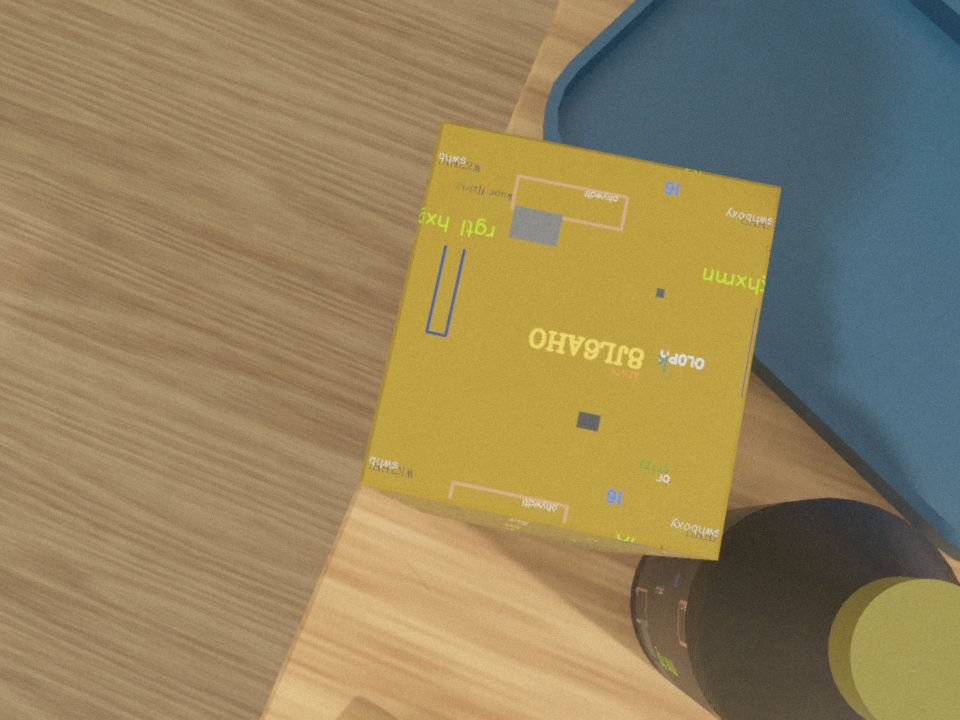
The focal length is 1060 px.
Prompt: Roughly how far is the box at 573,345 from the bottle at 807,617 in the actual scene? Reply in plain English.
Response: It comes to 8.3 cm.

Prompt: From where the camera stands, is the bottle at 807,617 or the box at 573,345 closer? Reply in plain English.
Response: The box.

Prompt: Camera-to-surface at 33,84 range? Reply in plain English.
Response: It's roughly 118.7 cm from the lens.

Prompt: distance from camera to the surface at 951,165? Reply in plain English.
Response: Maybe 39.9 cm.

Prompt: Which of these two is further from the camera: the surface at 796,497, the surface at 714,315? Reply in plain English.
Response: The surface at 796,497 is the farther one.

